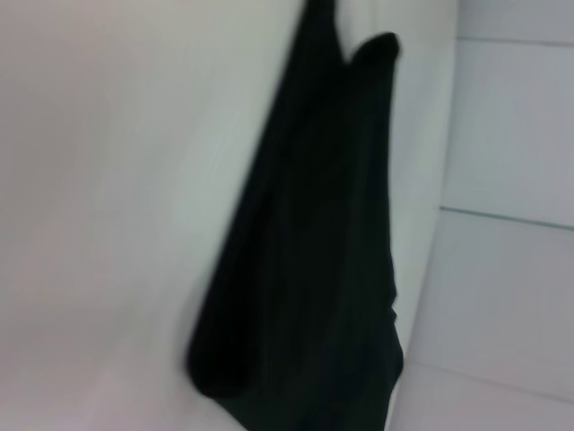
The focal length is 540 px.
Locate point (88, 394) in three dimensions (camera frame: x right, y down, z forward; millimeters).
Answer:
(-52, 48, 149)

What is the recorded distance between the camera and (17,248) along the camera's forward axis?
0.385 feet

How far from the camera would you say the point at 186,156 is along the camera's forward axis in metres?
0.18

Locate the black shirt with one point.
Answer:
(313, 241)

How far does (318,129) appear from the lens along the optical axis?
0.28 meters

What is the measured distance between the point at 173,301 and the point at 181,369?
3.1 centimetres

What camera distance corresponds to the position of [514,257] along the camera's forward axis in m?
1.04

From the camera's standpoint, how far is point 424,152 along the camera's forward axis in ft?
2.66

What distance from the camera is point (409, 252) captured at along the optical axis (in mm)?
816

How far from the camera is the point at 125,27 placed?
14.1cm

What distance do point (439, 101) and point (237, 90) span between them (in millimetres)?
761

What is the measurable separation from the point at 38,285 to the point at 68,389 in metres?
0.03

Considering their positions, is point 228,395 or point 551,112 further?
point 551,112

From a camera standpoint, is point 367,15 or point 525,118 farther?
point 525,118

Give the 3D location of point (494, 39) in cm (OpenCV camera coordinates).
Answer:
(38.0, -31.9, 98.2)

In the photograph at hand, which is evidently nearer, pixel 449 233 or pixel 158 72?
pixel 158 72

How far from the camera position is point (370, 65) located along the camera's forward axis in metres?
0.31

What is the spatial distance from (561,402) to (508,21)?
2.102ft
